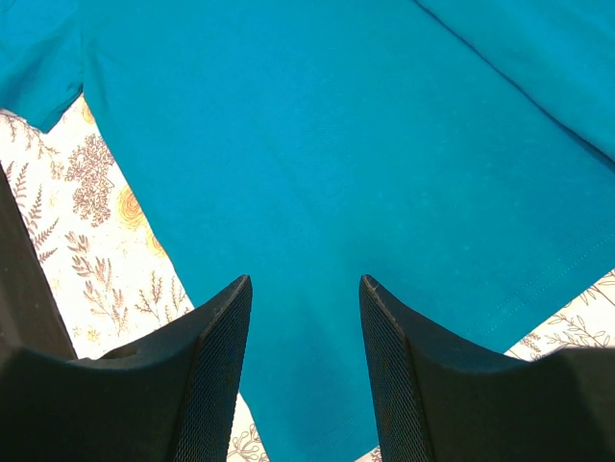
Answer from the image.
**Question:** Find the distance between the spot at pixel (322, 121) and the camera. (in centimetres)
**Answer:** 26.4

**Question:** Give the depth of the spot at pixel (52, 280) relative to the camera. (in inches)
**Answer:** 12.7

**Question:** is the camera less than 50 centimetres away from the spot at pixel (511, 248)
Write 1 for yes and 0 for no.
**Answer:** 1

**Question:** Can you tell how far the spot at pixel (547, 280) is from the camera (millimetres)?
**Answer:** 208

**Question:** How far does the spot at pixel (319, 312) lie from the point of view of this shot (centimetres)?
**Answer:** 24.5

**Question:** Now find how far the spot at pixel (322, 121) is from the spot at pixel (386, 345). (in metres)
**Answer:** 0.200

